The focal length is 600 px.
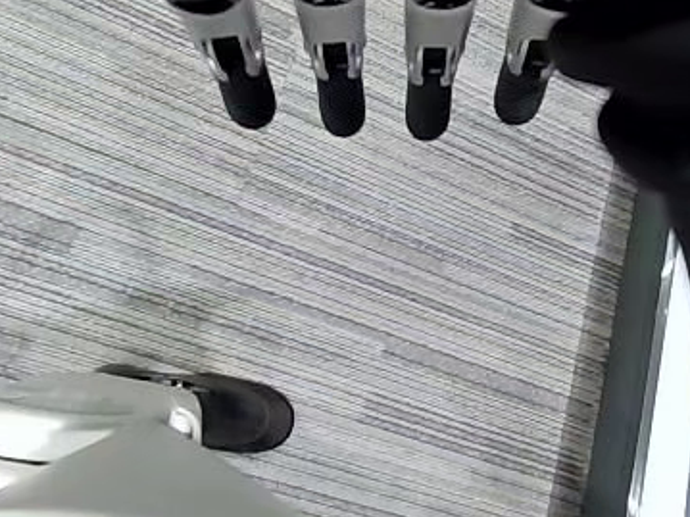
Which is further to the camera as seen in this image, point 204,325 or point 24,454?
point 204,325

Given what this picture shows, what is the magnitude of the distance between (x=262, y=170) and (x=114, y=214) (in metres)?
0.14

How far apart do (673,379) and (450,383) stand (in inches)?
8.61

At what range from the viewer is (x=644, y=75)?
2.75 inches

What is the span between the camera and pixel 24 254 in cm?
56.6

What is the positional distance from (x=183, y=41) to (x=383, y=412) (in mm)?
427

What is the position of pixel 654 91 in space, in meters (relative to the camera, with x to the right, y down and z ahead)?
(0.039, -0.021, 0.071)

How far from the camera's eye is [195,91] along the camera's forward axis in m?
0.63

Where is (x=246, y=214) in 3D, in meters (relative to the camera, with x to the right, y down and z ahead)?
(-0.095, -0.044, 0.611)

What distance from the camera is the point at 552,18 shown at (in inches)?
6.57

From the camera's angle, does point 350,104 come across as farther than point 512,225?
No

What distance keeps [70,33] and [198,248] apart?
239 millimetres

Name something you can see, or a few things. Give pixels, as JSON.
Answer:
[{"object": "grey floor", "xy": [27, 150]}]

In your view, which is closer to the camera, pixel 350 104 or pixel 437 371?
pixel 350 104

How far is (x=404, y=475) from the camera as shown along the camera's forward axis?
598mm

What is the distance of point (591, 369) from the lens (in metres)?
0.67

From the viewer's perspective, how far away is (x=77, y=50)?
0.61m

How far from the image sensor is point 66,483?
0.15m
